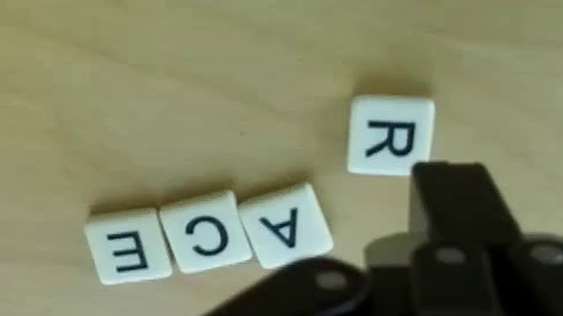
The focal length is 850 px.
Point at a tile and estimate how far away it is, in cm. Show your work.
Location: (282, 216)
Edge pixels: (248, 238), (323, 215)
Size in pixels = sqrt((323 - 248)^2 + (238 - 215)^2) = 78 px
True size: about 1.9 cm
Distance = focal length * true size / size in pixels = 850 * 1.9 / 78 = 20.7 cm
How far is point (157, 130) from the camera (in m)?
0.201
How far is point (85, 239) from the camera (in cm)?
21.3
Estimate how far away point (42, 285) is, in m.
0.219
